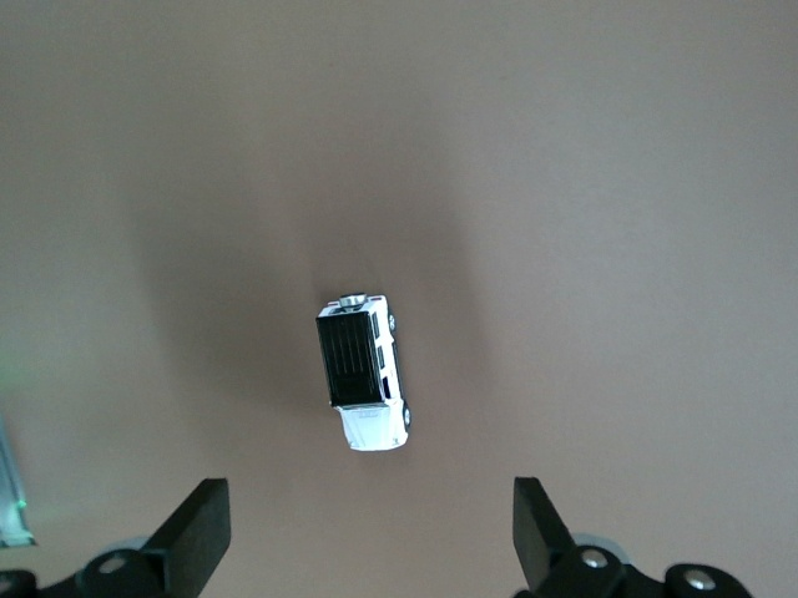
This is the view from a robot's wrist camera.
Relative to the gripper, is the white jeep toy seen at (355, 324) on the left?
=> Yes
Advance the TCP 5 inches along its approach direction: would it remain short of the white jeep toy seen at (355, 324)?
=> Yes
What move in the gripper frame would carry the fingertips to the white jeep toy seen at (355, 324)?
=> 1.0 inches left, 1.2 inches up, 7.6 inches forward
